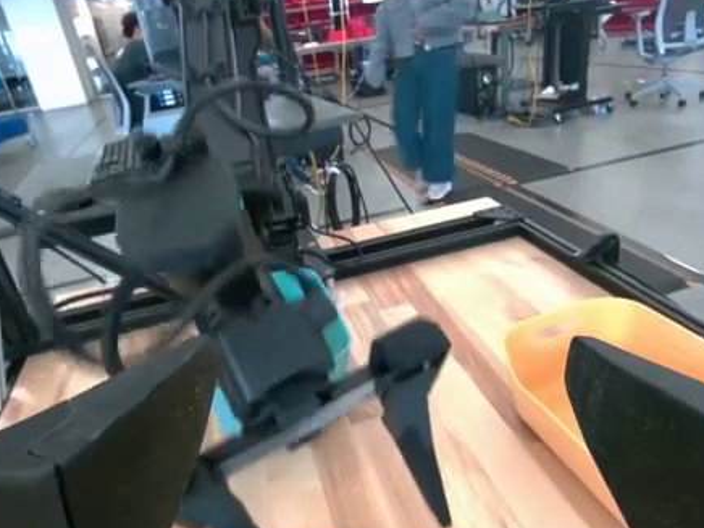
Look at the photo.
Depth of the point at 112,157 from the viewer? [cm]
~126 centimeters
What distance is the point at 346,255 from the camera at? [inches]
~32 inches
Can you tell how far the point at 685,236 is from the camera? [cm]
~251 centimeters
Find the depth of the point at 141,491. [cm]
~7 centimeters
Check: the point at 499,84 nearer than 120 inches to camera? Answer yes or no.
no
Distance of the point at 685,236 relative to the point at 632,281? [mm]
~2251 millimeters
